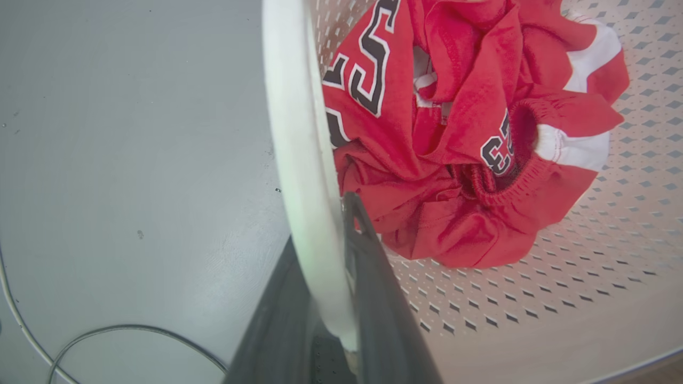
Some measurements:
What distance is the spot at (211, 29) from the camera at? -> 42.5cm
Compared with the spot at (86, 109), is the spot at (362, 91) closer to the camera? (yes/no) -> yes
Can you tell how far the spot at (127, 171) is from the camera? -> 42.1cm
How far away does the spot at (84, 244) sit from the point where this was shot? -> 41.6cm
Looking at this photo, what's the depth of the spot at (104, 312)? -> 37.9cm
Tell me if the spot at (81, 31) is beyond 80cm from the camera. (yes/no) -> no
